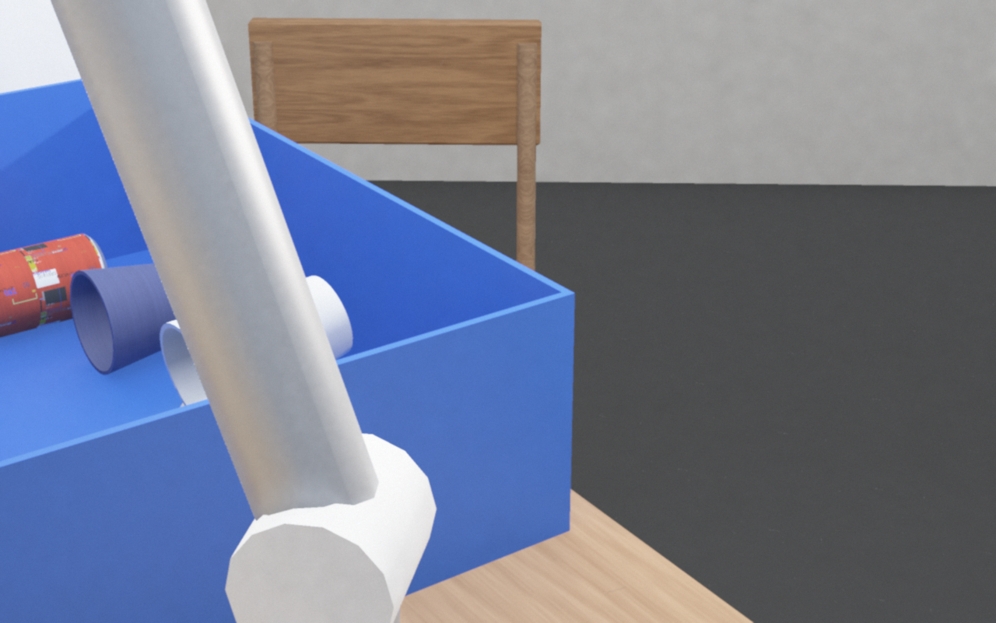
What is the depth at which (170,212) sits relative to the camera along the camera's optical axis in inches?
25.10

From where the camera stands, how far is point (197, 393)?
1049 mm

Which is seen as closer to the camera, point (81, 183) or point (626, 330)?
point (81, 183)

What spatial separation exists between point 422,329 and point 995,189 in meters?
3.287

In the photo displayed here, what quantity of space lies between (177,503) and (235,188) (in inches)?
12.10

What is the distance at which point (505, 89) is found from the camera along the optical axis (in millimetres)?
2417

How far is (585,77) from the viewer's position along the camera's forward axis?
161.80 inches

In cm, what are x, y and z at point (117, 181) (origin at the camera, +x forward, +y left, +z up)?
(147.4, 33.6, 11.5)

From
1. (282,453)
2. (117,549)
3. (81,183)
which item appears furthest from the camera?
(81,183)

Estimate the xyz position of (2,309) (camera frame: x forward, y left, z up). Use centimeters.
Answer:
(131.3, 39.0, 0.2)

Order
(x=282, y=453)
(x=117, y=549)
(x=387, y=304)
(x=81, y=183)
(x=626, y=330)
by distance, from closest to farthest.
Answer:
(x=282, y=453) → (x=117, y=549) → (x=387, y=304) → (x=81, y=183) → (x=626, y=330)

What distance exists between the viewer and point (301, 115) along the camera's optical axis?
2442mm

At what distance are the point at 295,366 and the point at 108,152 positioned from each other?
2.789 ft

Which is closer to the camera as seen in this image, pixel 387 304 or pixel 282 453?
pixel 282 453

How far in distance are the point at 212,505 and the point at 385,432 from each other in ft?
0.368

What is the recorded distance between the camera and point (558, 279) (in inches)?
144.41

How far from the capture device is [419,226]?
114.1cm

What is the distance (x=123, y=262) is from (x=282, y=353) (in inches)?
34.02

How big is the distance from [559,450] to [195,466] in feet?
0.849

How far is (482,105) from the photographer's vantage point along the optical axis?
242.8cm

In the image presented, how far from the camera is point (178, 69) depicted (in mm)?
621

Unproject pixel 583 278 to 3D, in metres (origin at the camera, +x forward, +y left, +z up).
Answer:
(3.672, -0.189, 0.073)
